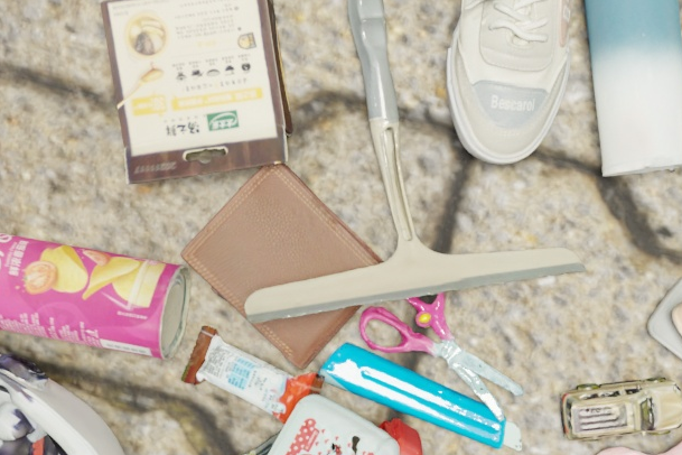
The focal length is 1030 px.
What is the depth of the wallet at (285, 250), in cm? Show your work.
Edges: (225, 204), (347, 323)
Actual size across the line of sight ~ 12.2 cm
Apparent size = sqrt((347 - 225)**2 + (323 - 204)**2) = 170 px
Depth = focal length * actual size / apparent size = 1030 * 12.2 / 170 = 73.9 cm
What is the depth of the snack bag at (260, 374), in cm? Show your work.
Edges: (195, 343), (318, 393)
Actual size across the line of sight ~ 9.6 cm
Apparent size = sqrt((318 - 195)**2 + (393 - 343)**2) = 133 px
Depth = focal length * actual size / apparent size = 1030 * 9.6 / 133 = 74.3 cm
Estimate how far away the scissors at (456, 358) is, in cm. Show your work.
Edges: (366, 308), (522, 393)
Actual size across the line of sight ~ 12.9 cm
Apparent size = sqrt((522 - 366)**2 + (393 - 308)**2) = 178 px
Depth = focal length * actual size / apparent size = 1030 * 12.9 / 178 = 74.6 cm
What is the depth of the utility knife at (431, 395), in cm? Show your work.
Edges: (328, 358), (520, 436)
Actual size across the line of sight ~ 15.2 cm
Apparent size = sqrt((520 - 328)**2 + (436 - 358)**2) = 207 px
Depth = focal length * actual size / apparent size = 1030 * 15.2 / 207 = 75.6 cm
